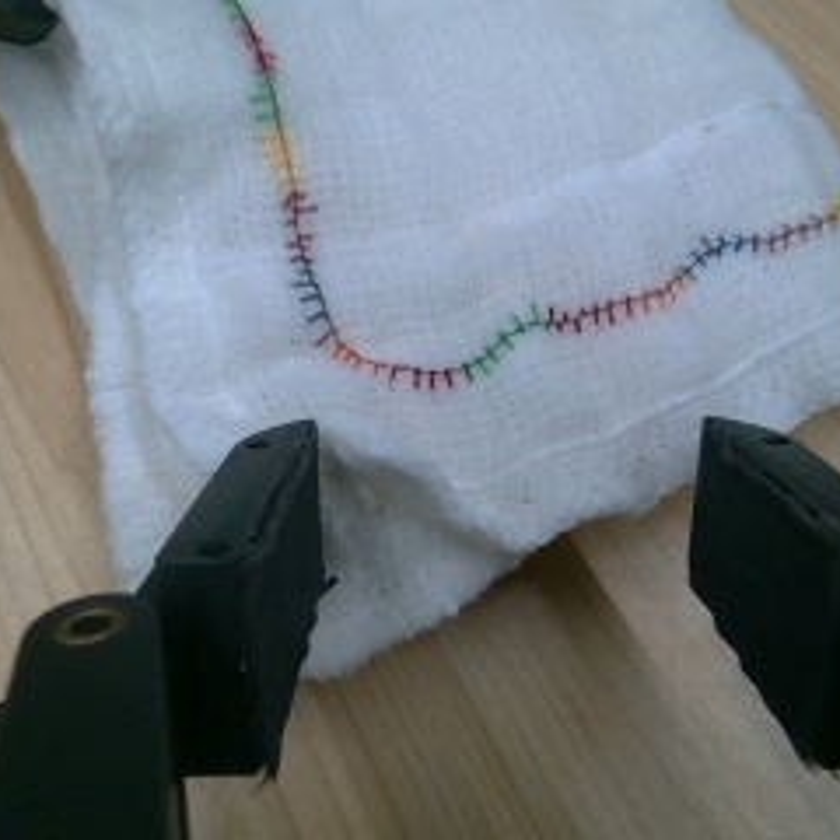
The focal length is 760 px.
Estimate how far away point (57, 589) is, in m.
0.12
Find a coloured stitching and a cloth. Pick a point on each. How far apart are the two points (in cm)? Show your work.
Coloured stitching: at (652, 299), depth ≈ 11.8 cm
Cloth: at (474, 229), depth ≈ 12.0 cm
Difference in the image plane ≈ 3.0 cm
Depth difference = 12.0 - 11.8 = 0.2 cm
Total distance = √(difference in the image plane² + depth difference²) = √(3.0² + 0.2²) = 3.0 cm
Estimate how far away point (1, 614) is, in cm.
11.5
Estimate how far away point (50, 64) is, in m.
0.15
